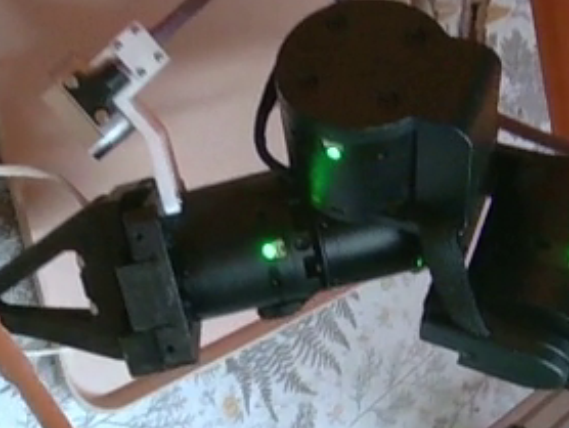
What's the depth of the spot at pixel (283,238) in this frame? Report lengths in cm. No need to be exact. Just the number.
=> 32
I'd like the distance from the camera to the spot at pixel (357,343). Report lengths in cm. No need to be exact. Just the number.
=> 62
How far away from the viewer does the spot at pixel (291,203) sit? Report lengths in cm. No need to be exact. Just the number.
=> 33
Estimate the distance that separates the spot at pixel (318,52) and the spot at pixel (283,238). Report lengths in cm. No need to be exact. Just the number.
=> 8
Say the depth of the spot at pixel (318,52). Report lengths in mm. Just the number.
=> 274
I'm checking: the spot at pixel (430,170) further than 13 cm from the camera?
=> Yes.
